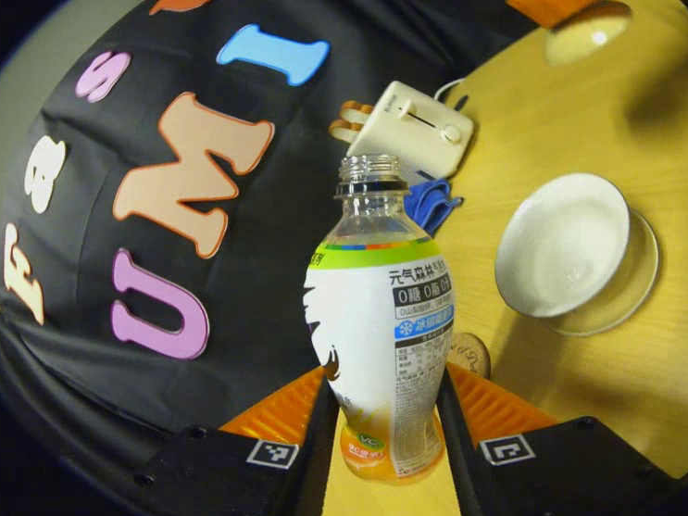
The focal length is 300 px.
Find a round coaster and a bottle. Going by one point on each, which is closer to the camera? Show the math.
Round coaster: pixel (610, 308), depth ≈ 11.4 cm
Bottle: pixel (380, 305), depth ≈ 8.7 cm
Depths: 8.7 < 11.4
Answer: bottle
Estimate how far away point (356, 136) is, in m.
0.436
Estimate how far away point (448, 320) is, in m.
0.099
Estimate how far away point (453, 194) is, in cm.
41.2
